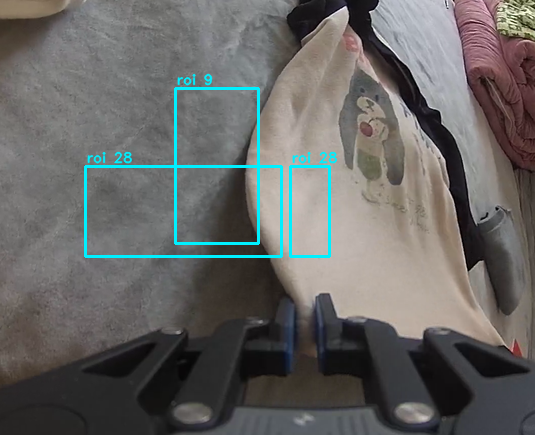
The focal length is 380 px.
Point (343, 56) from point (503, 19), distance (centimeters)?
98.3
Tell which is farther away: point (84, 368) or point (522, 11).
point (522, 11)
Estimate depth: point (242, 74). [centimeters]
25.7
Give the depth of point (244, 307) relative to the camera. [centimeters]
21.6
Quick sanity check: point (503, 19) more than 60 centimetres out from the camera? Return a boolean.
true
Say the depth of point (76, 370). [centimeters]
7.0
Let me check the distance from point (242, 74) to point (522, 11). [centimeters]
117.0
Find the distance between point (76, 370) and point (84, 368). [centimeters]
0.4
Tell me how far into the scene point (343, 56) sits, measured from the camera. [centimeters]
32.5
